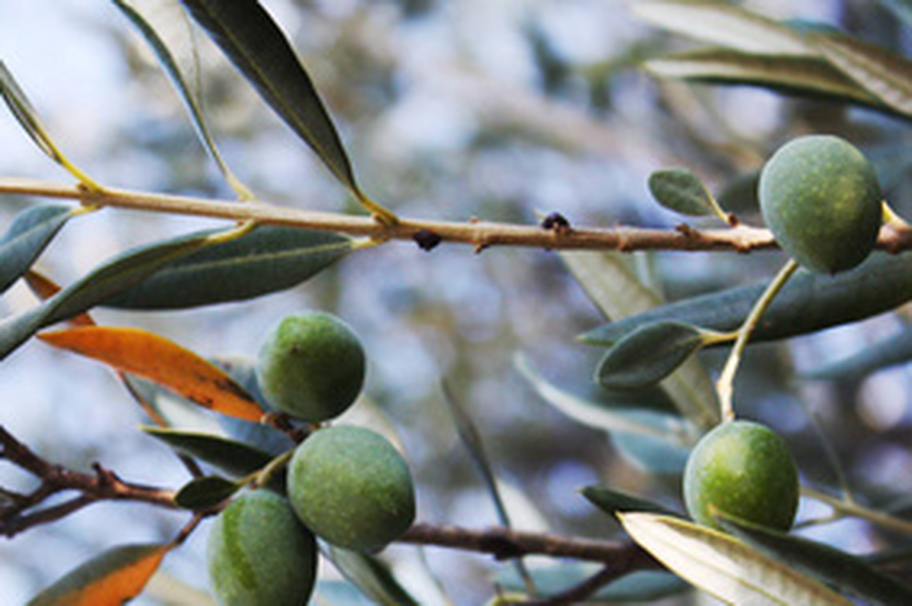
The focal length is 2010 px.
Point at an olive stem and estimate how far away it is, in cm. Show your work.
Location: (742, 340)
Edges: (723, 420), (791, 259)
Size in pixels = √((791 − 723)² + (420 − 259)²) = 175 px
Real size ≈ 2.5 cm
Distance = focal length × real size ÷ size in pixels = 2010 × 2.5 ÷ 175 = 28.7 cm
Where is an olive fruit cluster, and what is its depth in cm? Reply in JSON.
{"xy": [314, 481], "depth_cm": 28.3}
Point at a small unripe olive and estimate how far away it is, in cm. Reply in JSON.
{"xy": [262, 562], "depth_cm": 28.5}
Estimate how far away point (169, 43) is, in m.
0.30
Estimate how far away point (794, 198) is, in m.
0.26
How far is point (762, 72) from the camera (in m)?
0.37
